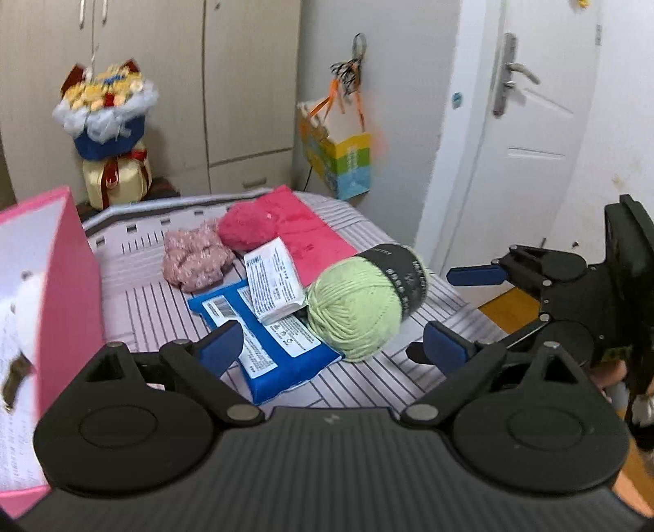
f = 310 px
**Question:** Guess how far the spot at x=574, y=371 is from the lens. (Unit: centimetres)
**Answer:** 6.3

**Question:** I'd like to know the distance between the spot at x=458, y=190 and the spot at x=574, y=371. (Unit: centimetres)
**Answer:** 72.3

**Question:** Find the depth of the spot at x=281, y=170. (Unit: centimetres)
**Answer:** 118.4

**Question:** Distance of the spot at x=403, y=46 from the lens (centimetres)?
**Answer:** 58.7

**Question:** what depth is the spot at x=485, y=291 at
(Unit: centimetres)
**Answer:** 116.8

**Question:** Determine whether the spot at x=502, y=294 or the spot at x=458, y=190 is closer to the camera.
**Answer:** spot at x=458, y=190

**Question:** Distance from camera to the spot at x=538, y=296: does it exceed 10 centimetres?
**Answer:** Yes

